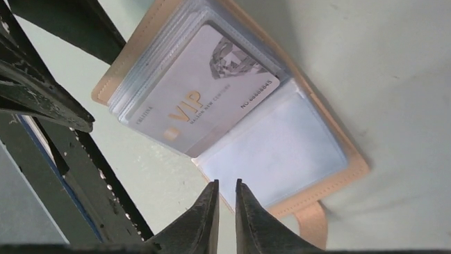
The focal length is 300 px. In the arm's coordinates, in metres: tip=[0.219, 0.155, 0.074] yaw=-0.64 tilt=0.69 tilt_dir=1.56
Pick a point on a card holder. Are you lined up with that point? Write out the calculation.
Card holder: pixel (285, 149)
Spot straight below the gripper: (266, 151)
Error right in the image: about 0.013 m
Error up in the image: about 0.002 m
Image right, in the arm's axes = (cos(yaw), sin(yaw)) = (cos(-0.64), sin(-0.64)) = (0.802, -0.597)
Image up, in the arm's axes = (-sin(yaw), cos(yaw)) = (0.597, 0.802)
Move = error right * image right + error up * image up = 0.013 * (0.802, -0.597) + 0.002 * (0.597, 0.802) = (0.012, -0.006) m
Goal = tip + move = (0.219, 0.155) + (0.012, -0.006) = (0.231, 0.149) m
Distance to move = sqrt(0.012^2 + (-0.006)^2) = 0.013 m
Lined up (within 0.02 m)? 0.013 < 0.02, so yes
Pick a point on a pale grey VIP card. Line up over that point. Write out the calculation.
Pale grey VIP card: pixel (215, 82)
Spot straight below the gripper: (266, 151)
Error right in the image: about -0.023 m
Error up in the image: about 0.046 m
Image right, in the arm's axes = (cos(yaw), sin(yaw)) = (cos(-0.64), sin(-0.64)) = (0.802, -0.597)
Image up, in the arm's axes = (-sin(yaw), cos(yaw)) = (0.597, 0.802)
Move = error right * image right + error up * image up = -0.023 * (0.802, -0.597) + 0.046 * (0.597, 0.802) = (0.009, 0.051) m
Goal = tip + move = (0.219, 0.155) + (0.009, 0.051) = (0.228, 0.206) m
Distance to move = sqrt(0.009^2 + 0.051^2) = 0.052 m
Already lined up (within 0.02 m)? 0.052 >= 0.02, so no
